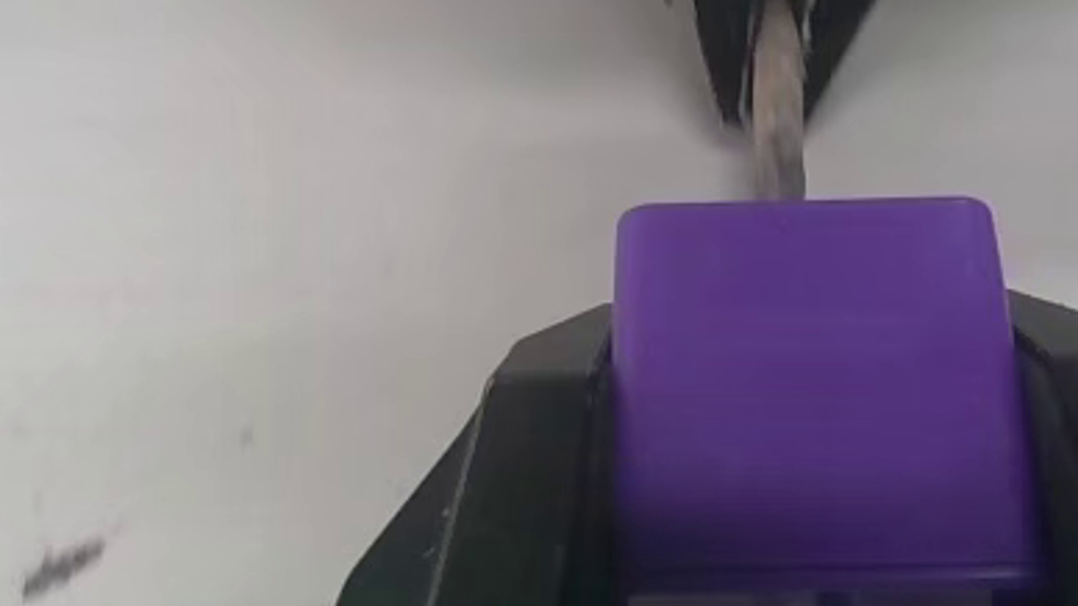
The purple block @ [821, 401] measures 1.1 inches across.
